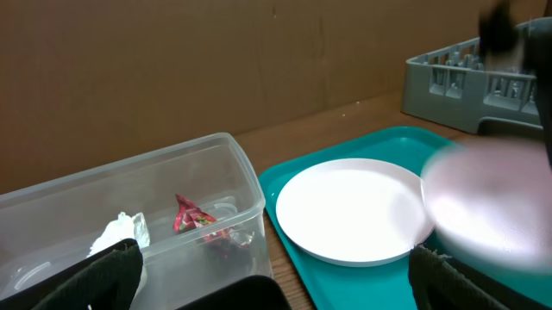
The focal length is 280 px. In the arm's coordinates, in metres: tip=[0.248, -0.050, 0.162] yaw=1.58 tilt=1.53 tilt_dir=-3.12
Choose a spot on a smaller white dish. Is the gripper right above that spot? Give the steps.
Smaller white dish: pixel (351, 216)
Going straight down, the gripper lands: below the picture
Gap right in the picture ≈ 0.066 m
Gap up in the picture ≈ 0.194 m
Picture right, in the arm's axes = (cos(yaw), sin(yaw)) = (cos(1.58), sin(1.58)) = (-0.009, 1.000)
Picture up, in the arm's axes = (-sin(yaw), cos(yaw)) = (-1.000, -0.009)
Move = gap right * picture right + gap up * picture up = 0.066 * (-0.009, 1.000) + 0.194 * (-1.000, -0.009) = (-0.195, 0.064) m
New position = tip + move = (0.248, -0.050) + (-0.195, 0.064) = (0.053, 0.014) m
Distance to move = sqrt((-0.195)^2 + 0.064^2) = 0.205 m
Lined up (within 0.02 m)? 0.205 >= 0.02, so no
